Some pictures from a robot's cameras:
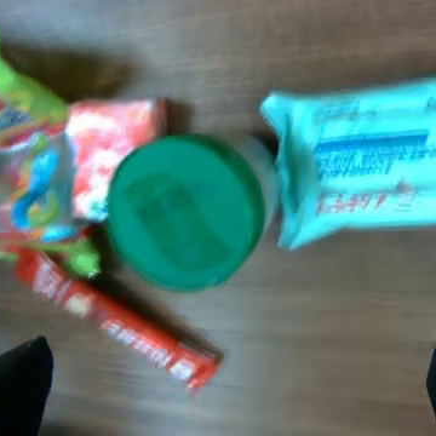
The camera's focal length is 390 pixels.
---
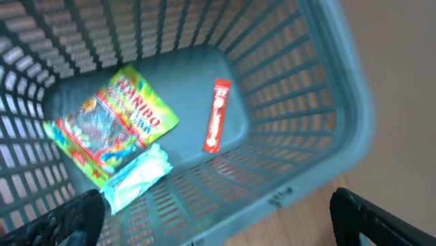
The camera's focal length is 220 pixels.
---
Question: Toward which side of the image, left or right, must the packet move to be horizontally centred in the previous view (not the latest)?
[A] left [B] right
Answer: A

